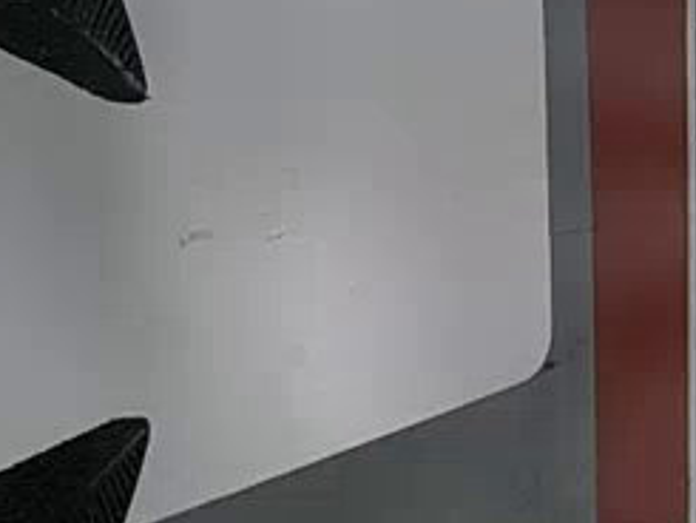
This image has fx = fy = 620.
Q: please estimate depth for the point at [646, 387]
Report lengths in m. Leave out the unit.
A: 2.43
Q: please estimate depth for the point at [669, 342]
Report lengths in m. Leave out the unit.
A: 2.55
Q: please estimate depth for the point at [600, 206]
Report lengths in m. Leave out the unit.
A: 2.14
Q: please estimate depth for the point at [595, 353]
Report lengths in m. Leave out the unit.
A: 2.17
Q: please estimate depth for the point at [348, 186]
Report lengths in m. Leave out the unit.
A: 0.38
